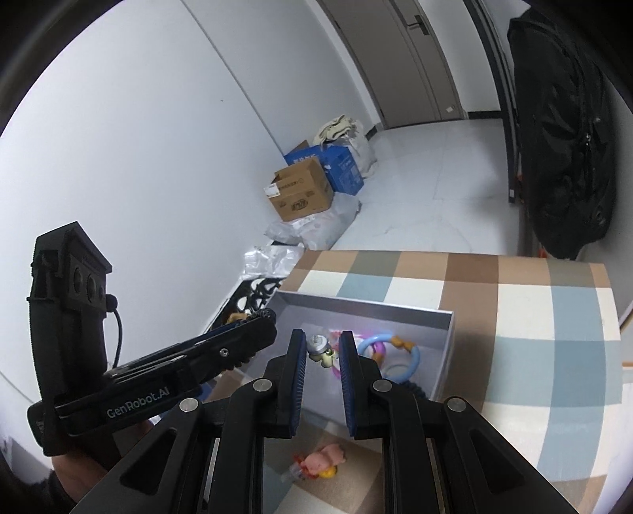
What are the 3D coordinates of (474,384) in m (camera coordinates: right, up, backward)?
(0.125, -0.091, -0.159)

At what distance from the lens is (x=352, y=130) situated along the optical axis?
1260mm

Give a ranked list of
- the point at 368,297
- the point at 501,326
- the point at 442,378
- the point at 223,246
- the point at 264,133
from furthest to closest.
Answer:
the point at 264,133, the point at 223,246, the point at 368,297, the point at 501,326, the point at 442,378

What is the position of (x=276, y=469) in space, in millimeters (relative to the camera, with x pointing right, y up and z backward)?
(-43, -183, -173)

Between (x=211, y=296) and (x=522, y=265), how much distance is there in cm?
108.1

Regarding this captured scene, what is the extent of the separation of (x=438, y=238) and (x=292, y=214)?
2.220ft

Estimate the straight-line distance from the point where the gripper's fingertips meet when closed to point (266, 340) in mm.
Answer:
39

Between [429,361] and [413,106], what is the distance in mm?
2421

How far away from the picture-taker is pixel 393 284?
27.5 centimetres

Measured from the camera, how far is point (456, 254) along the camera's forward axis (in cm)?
25.9

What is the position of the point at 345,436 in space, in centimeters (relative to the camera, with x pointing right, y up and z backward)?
(1.9, -14.0, -17.7)

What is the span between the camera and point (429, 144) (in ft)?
4.867

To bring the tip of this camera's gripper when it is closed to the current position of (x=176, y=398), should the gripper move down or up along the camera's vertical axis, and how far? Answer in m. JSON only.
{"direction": "down", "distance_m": 0.018}

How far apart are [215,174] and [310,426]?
1.065m

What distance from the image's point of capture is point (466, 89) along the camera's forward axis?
1378mm

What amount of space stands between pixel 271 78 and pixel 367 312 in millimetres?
1535

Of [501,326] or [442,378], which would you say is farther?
[501,326]

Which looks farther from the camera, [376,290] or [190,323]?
[190,323]

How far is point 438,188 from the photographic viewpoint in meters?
1.072

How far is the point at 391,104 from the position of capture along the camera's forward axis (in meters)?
1.862

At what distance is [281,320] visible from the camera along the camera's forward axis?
0.868 feet

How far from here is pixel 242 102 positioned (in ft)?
3.209

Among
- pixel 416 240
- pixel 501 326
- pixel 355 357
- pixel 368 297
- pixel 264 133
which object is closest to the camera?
pixel 355 357

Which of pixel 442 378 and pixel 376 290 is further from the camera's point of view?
pixel 376 290

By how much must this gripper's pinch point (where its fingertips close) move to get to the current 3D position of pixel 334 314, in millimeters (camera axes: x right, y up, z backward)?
(10, -2, -106)

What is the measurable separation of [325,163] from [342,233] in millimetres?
386

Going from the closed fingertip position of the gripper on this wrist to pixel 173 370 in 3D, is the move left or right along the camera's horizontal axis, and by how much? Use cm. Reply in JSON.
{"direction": "left", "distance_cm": 6.5}
